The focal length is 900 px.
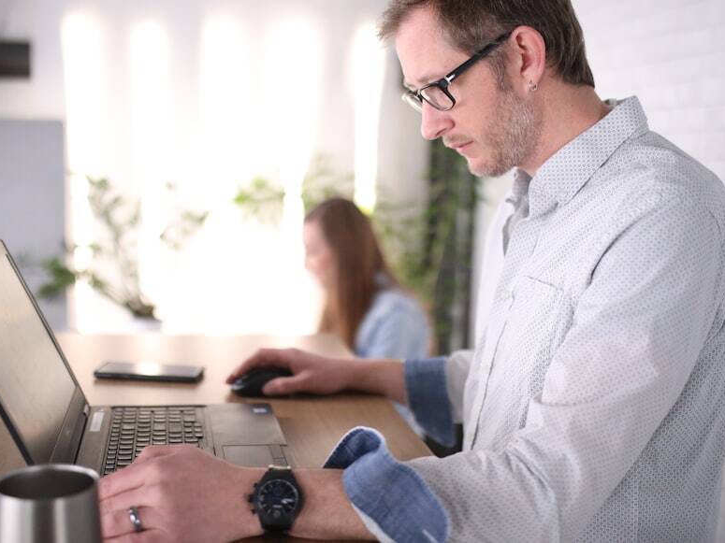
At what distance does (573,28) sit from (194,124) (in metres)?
3.78

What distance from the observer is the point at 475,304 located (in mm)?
5100

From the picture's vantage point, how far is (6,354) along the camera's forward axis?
1134 millimetres

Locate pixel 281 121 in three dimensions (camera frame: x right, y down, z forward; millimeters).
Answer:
(-461, -853, 5088)

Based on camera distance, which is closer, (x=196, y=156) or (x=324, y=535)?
(x=324, y=535)

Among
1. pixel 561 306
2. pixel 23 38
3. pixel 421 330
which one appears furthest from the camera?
pixel 23 38

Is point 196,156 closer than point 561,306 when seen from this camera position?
No

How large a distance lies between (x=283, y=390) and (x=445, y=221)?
3.47 metres

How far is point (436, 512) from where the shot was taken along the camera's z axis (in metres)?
1.02

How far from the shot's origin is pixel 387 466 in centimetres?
104

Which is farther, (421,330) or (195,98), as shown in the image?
(195,98)

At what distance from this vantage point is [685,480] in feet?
4.11

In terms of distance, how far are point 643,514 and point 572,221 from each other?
16.5 inches

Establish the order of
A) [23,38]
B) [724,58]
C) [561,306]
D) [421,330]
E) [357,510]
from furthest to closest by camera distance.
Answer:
1. [23,38]
2. [421,330]
3. [724,58]
4. [561,306]
5. [357,510]

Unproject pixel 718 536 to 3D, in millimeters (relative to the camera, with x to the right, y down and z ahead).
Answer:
(941, 703, 2439)

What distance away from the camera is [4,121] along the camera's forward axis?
452 cm

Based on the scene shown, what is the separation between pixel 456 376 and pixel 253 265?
3405mm

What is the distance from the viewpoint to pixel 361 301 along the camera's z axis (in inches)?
117

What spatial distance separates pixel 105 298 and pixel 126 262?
10.2 inches

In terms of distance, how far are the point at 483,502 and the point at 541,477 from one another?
74 millimetres

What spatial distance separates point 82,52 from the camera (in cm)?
481

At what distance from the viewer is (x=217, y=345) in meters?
2.26

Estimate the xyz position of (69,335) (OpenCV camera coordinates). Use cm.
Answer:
(-76, 17, 232)
